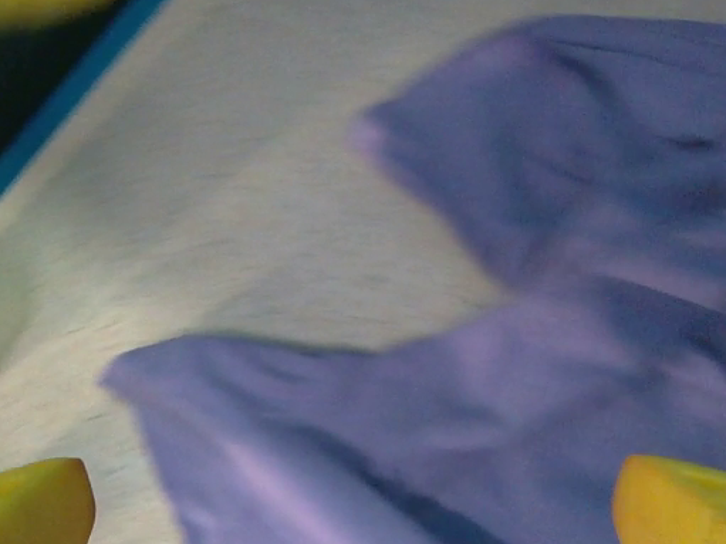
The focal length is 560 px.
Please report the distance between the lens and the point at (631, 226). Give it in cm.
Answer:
28.2
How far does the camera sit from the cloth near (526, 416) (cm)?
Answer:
29.0
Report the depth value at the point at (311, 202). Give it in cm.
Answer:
39.5
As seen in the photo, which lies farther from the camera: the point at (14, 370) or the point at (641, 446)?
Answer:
point at (14, 370)
